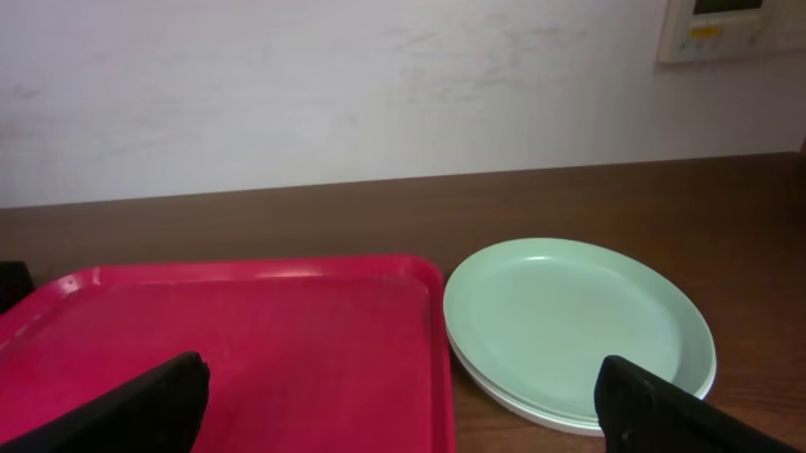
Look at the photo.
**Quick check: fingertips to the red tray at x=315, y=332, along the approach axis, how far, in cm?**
20.7

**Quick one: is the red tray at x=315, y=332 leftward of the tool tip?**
Yes.

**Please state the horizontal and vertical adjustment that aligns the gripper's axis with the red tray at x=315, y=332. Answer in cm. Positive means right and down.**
(-7.3, 15.7)

